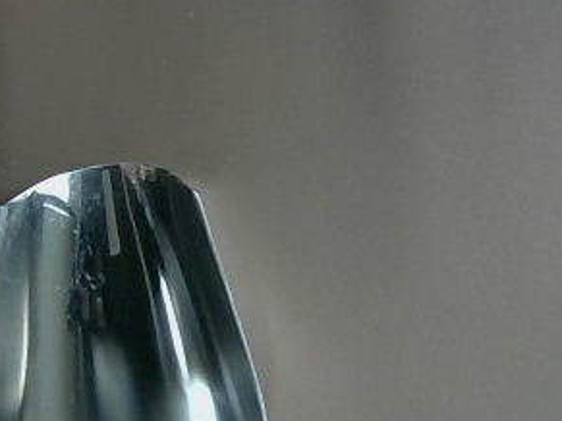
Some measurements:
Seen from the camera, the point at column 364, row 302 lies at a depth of 313 millimetres.
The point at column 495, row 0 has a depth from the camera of 304 millimetres.
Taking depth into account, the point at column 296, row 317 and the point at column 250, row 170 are 54 millimetres apart.
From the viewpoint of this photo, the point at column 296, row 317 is 315 millimetres away.
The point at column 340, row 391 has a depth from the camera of 315 millimetres.
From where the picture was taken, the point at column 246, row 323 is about 317 millimetres away.
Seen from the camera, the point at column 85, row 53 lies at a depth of 313 millimetres.
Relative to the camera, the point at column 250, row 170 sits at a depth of 313 millimetres.
